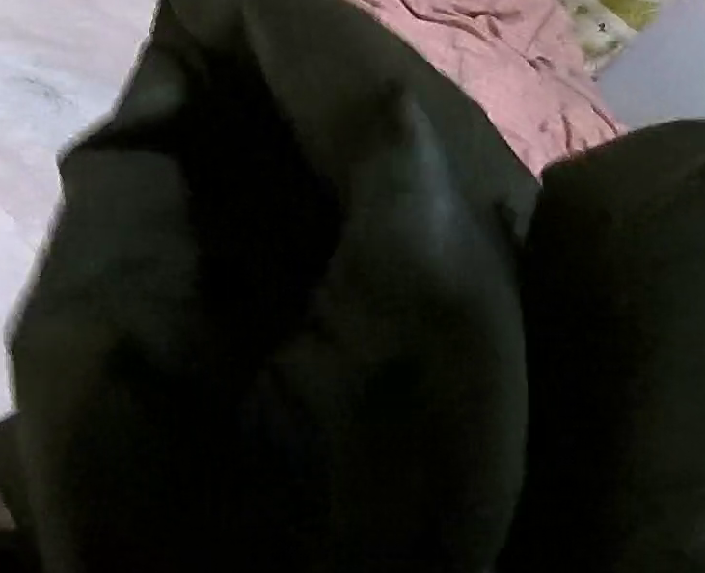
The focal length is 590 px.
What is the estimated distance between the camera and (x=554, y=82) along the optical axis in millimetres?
786

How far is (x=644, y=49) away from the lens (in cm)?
133.9

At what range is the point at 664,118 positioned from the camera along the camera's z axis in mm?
1463

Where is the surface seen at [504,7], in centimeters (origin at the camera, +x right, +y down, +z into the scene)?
(21.4, -42.3, 78.5)

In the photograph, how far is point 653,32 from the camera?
130.2cm

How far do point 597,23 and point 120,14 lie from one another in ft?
4.123

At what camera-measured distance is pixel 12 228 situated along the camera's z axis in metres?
0.161

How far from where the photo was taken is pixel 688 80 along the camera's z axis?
138.3 cm

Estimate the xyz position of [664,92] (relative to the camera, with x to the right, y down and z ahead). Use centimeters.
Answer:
(82.9, -58.3, 141.2)

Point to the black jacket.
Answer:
(367, 421)

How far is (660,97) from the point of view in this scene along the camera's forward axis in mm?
1422

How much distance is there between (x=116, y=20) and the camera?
0.315 meters

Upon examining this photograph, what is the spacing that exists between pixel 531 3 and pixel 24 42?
779mm
